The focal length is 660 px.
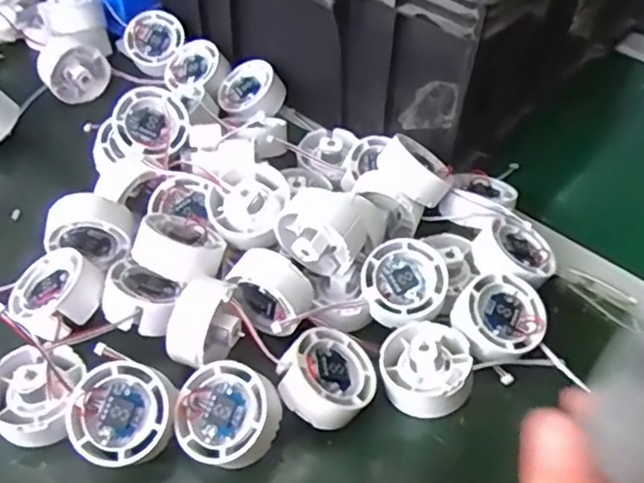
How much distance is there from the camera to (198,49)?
58.0 cm

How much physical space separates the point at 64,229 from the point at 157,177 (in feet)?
0.24

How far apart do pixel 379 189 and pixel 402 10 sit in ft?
0.40

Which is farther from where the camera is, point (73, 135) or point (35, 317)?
point (73, 135)

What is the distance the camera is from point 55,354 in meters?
0.38

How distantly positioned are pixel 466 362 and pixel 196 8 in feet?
1.31

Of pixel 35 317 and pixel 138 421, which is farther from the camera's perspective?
pixel 35 317

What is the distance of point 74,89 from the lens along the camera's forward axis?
0.59 metres

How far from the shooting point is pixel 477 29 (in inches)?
16.18

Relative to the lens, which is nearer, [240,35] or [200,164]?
[200,164]

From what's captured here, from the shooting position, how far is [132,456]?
0.35 m

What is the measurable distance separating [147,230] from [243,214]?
61mm

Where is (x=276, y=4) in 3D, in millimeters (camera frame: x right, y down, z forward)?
(-39, -202, 560)

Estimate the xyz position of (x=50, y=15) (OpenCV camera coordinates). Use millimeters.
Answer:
(-260, -217, 638)

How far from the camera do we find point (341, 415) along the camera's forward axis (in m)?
0.38

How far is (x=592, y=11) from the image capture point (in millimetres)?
606

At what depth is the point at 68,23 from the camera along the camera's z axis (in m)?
0.62

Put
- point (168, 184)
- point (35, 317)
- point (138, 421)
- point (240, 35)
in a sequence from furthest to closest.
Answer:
point (240, 35) → point (168, 184) → point (35, 317) → point (138, 421)

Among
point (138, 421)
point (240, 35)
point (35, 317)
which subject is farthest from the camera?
point (240, 35)

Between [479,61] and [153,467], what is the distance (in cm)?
32.2

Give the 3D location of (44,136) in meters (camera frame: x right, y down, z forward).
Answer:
(-0.247, -0.094, 0.592)

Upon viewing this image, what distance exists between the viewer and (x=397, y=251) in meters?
0.42

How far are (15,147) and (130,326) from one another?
9.95 inches
